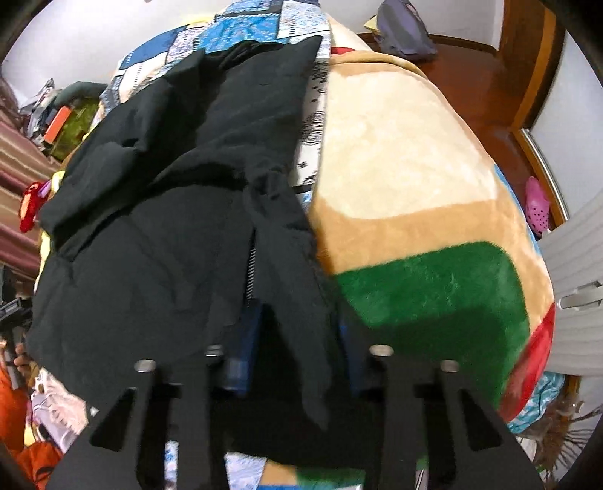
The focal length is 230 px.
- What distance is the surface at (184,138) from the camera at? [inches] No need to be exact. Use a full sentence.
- The camera sees the surface at (184,138) at a depth of 7in.
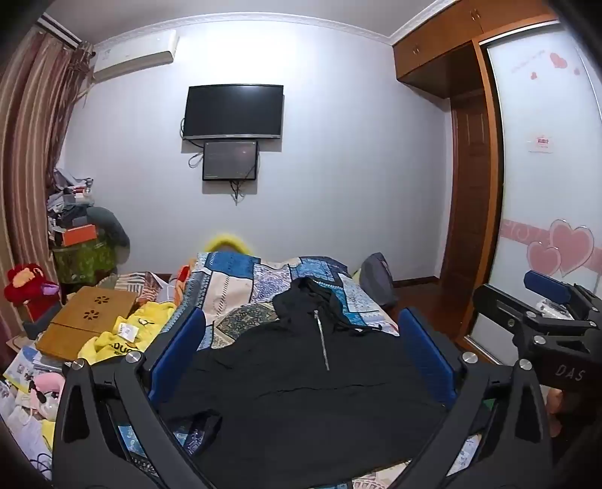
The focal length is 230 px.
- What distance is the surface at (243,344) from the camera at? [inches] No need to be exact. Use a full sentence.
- The camera sees the surface at (243,344) at a depth of 20in.
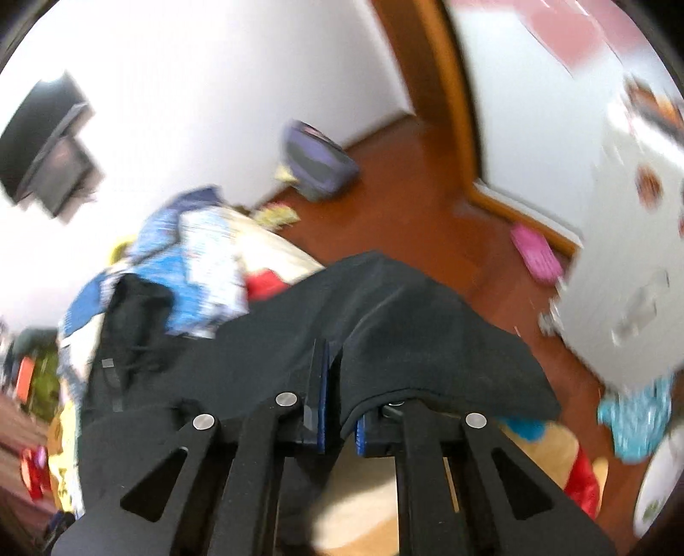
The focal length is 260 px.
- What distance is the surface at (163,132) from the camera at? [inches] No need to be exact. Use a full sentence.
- The camera sees the surface at (163,132) at a depth of 39in.
